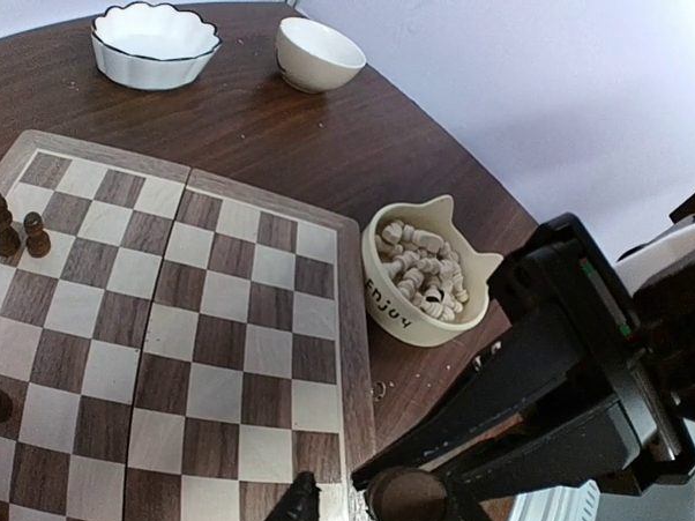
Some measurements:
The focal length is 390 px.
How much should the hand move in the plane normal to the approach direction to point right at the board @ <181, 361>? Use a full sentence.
In gripper coordinates, pointing the fingers straight at the board @ <181, 361> calls for a shift of 4.2 inches left and 1.1 inches down.
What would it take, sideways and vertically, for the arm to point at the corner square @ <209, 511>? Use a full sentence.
You point straight at the corner square @ <209, 511> after moving 3.3 inches left and 3.1 inches down.
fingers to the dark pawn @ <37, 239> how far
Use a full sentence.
The dark pawn @ <37, 239> lies roughly 8.5 inches from the fingertips.
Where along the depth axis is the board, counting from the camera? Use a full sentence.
The camera depth at the board is 7.5 inches.
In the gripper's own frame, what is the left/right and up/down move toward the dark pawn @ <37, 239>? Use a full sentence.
To line the gripper up with the dark pawn @ <37, 239> in its own frame, it should move 7.5 inches left and 1.8 inches up.
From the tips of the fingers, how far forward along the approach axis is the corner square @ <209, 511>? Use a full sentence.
Looking down the gripper's axis, the fingertips are behind the corner square @ <209, 511> by 1.4 inches.
